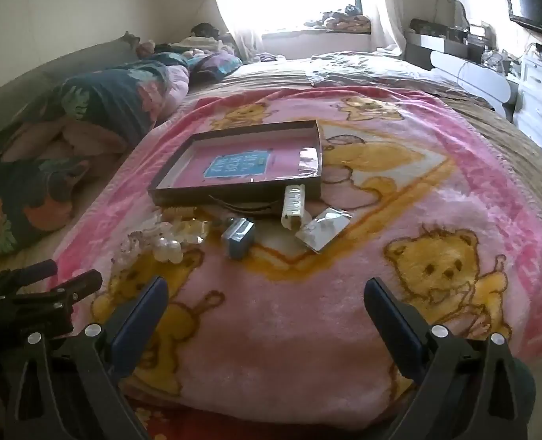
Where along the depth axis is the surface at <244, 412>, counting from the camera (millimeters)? Estimated at 191 mm.
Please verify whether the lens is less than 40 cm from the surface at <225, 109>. No
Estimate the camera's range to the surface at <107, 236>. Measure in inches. Close to 14.6 in.
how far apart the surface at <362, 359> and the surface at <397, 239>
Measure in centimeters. Around 15.5 cm.
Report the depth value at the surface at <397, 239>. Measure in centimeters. Depth: 27.5 cm.
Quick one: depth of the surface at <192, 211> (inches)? 14.3 in.
